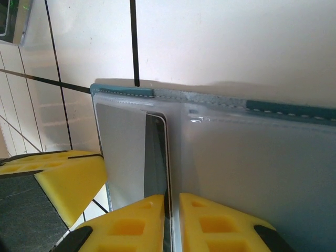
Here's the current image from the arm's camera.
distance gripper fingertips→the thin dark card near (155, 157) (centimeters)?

I'd put it at 2 cm.

